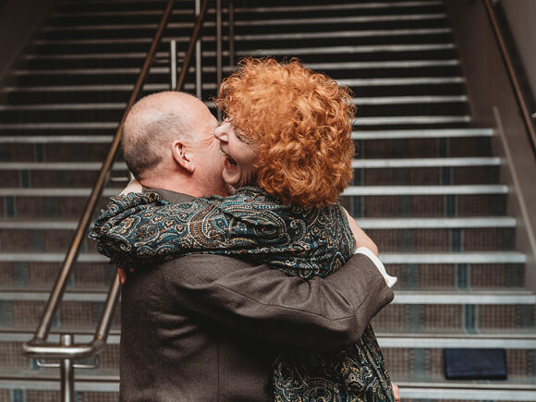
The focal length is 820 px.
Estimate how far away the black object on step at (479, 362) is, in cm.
327.7
